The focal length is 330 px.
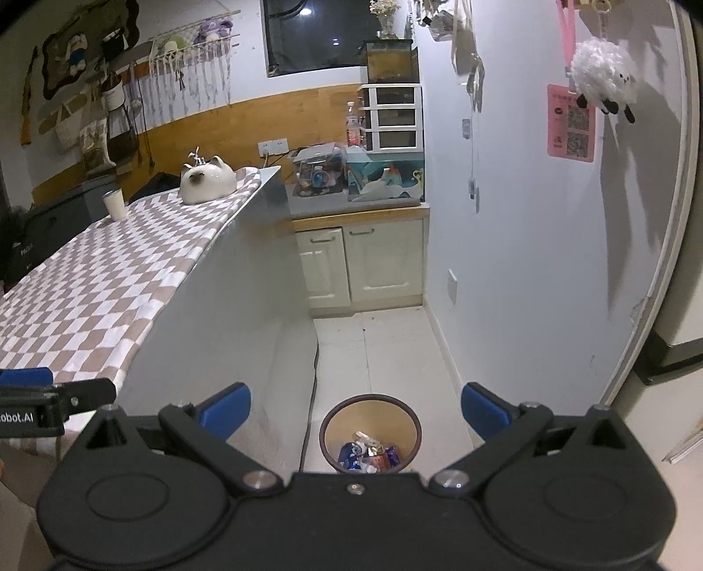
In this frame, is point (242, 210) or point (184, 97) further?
point (184, 97)

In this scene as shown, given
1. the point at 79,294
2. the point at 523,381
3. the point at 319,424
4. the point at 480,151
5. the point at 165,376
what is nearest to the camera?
the point at 165,376

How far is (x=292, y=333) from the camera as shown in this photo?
3.357 feet

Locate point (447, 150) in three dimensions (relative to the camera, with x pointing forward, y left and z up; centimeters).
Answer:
(93.3, -27.8, 48.8)

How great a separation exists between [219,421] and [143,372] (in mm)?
254

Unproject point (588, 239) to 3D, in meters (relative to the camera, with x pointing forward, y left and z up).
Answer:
(0.374, -0.324, 0.092)

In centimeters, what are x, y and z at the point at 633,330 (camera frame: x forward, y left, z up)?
(29.6, -33.8, -3.3)

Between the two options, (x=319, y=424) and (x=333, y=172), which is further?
(x=333, y=172)

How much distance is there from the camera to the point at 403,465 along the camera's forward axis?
0.659 meters

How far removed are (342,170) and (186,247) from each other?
106.6 centimetres

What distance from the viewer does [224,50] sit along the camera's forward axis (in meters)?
1.275

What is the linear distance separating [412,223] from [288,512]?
53.81 inches

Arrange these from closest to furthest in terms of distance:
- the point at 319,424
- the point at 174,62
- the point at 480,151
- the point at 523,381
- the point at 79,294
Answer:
the point at 79,294 < the point at 523,381 < the point at 480,151 < the point at 319,424 < the point at 174,62

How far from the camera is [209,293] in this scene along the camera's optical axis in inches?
19.07

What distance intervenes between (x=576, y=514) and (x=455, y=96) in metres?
0.972

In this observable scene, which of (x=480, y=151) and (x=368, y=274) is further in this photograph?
(x=368, y=274)

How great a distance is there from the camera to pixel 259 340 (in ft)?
2.316

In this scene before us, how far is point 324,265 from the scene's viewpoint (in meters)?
1.409

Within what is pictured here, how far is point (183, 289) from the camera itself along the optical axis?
1.307 feet

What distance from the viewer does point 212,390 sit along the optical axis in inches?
17.72

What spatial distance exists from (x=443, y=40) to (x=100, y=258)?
101.0 centimetres

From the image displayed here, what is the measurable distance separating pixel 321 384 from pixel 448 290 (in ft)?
1.935

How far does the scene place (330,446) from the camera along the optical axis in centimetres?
77.7
